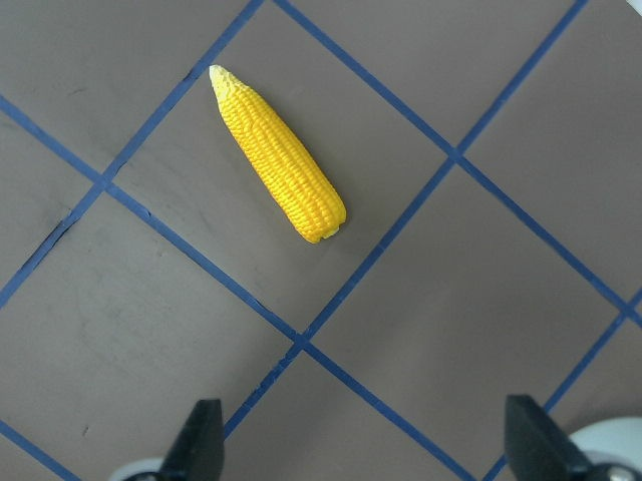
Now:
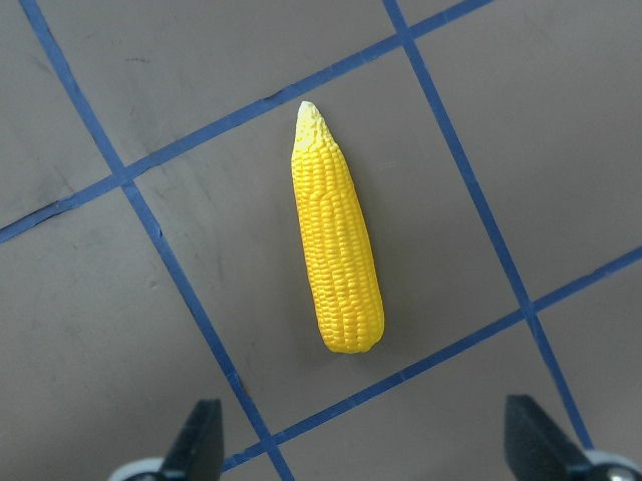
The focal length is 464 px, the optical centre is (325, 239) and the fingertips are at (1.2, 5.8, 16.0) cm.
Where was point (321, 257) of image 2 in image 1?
[272, 171]
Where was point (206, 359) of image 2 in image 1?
[224, 295]
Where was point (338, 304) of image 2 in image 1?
[299, 200]
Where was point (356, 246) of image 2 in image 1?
[294, 151]
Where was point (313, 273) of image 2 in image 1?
[272, 187]
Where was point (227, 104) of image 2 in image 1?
[157, 96]
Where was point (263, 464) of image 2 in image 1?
[303, 361]
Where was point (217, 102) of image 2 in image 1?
[149, 97]
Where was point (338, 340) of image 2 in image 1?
[311, 227]
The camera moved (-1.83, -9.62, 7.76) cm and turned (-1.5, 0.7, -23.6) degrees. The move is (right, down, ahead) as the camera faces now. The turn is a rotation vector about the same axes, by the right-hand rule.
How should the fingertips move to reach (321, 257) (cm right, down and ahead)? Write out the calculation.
In image 1: (272, 171)
Lens distortion: small
Corrected for the turn = (272, 171) rotated by (1.5, -0.7, 23.6) degrees = (300, 142)
Shift in y = 142 − 257 = -115 px
Pixels from centre = 142 − 239 = -97 px
Depth = (focal length × move down − pixels from centre × move ahead) ÷ shift = (464 × (-9.62) − (-97) × 7.76) ÷ (-115) = (-4463.68 − (-752.72)) ÷ (-115) = -3710.96 ÷ (-115) = 32.3 cm
Right of the camera = (x − centre x) × depth ÷ focal length = (321 − 325) × 32.3 ÷ 464 = -0.3 cm
Down from the camera = (y − centre y) × depth ÷ focal length = (257 − 239) × 32.3 ÷ 464 = 1.3 cm
Offset = (right, down, depth) − fingertips = (-0.3, 1.3, 32.3) − (1.2, 5.8, 16.0) = (-1.5, -4.5, 16.3) cm
Would closing now pinch that exact spot? no
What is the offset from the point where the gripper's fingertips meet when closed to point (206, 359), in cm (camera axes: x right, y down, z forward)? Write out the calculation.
In image 1: (224, 295)
Lens distortion: small
Corrected for the turn = (224, 295) rotated by (1.5, -0.7, 23.6) degrees = (207, 237)
Shift in y = 237 − 359 = -122 px
Pixels from centre = 237 − 239 = -2 px
Depth = (focal length × move down − pixels from centre × move ahead) ÷ shift = (464 × (-9.62) − (-2) × 7.76) ÷ (-122) = (-4463.68 − (-15.52)) ÷ (-122) = -4448.16 ÷ (-122) = 36.5 cm
Right of the camera = (x − centre x) × depth ÷ focal length = (206 − 325) × 36.5 ÷ 464 = -9.4 cm
Down from the camera = (y − centre y) × depth ÷ focal length = (359 − 239) × 36.5 ÷ 464 = 9.4 cm
Offset = (right, down, depth) − fingertips = (-9.4, 9.4, 36.5) − (1.2, 5.8, 16.0) = (-10.6, 3.6, 20.5) cm
Would closing now pinch that exact spot? no
